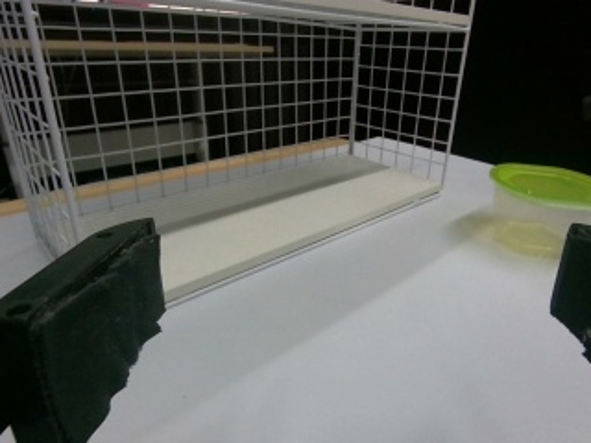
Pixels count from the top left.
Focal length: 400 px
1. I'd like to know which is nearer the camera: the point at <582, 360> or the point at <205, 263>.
the point at <582, 360>
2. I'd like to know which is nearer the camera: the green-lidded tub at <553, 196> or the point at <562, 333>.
the point at <562, 333>
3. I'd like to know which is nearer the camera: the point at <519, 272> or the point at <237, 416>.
the point at <237, 416>
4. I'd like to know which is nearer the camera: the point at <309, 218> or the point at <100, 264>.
the point at <100, 264>
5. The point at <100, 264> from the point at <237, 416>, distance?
15.6 cm
